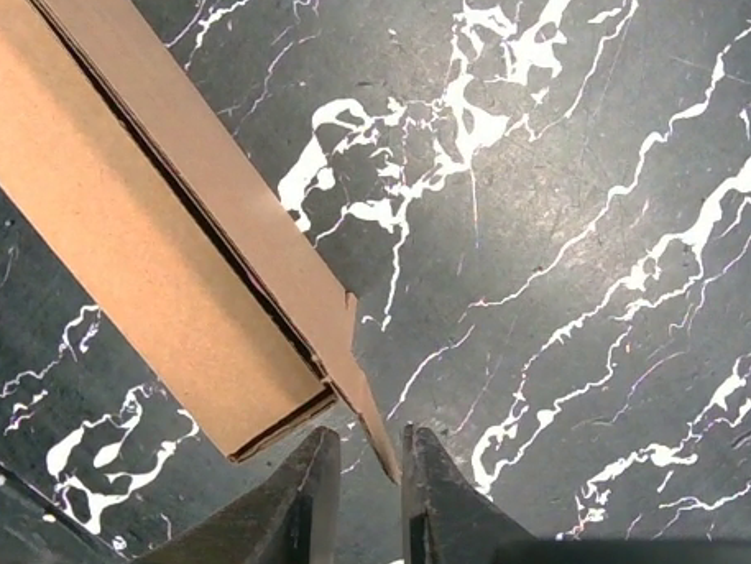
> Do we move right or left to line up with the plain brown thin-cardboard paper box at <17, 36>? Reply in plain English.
Relative to my fingers, the plain brown thin-cardboard paper box at <17, 36> is on my left.
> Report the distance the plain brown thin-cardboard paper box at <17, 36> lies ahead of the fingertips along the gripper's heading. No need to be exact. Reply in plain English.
Projected onto the approach axis, the distance from the fingertips to the plain brown thin-cardboard paper box at <17, 36> comes to 6 cm.
